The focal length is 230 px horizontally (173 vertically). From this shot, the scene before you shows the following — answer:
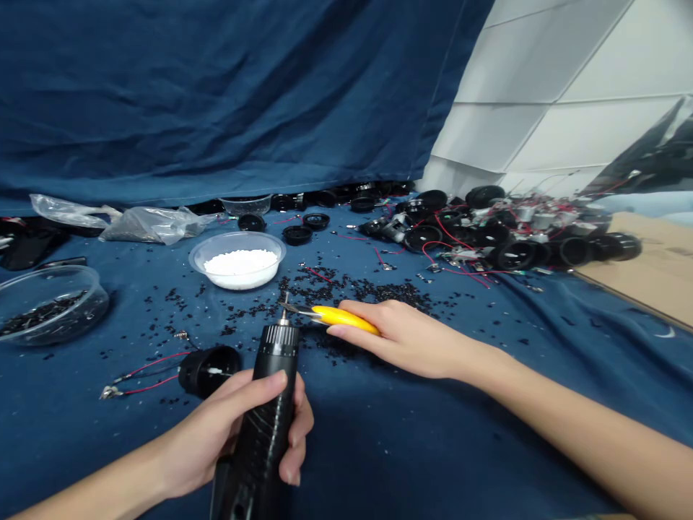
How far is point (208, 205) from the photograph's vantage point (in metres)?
0.51

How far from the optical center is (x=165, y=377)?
0.20 m

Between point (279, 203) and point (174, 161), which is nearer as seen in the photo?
point (174, 161)

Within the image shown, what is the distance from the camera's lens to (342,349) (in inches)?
10.69

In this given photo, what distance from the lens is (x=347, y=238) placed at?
48.2 centimetres

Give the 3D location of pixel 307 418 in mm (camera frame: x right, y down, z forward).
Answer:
(-29, 159, 172)

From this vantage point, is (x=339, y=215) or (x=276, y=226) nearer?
(x=276, y=226)

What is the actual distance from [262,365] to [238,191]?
476 millimetres

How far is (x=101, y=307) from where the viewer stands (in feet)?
0.76

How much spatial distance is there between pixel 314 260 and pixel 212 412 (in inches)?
12.02

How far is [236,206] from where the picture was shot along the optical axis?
52.2 centimetres

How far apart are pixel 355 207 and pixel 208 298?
1.462 feet

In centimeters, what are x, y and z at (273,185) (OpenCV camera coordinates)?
(-16.6, -23.1, 50.9)

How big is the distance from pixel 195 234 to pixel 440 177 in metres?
0.61

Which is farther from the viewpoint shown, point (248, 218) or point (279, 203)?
point (279, 203)

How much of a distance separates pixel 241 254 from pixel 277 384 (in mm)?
279

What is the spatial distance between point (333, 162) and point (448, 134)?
10.28 inches

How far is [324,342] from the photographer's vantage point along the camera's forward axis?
27.6 centimetres

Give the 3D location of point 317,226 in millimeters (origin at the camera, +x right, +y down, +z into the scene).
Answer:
(-62, -96, 493)

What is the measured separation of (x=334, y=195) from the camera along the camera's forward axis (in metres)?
0.58

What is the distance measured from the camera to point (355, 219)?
559 mm
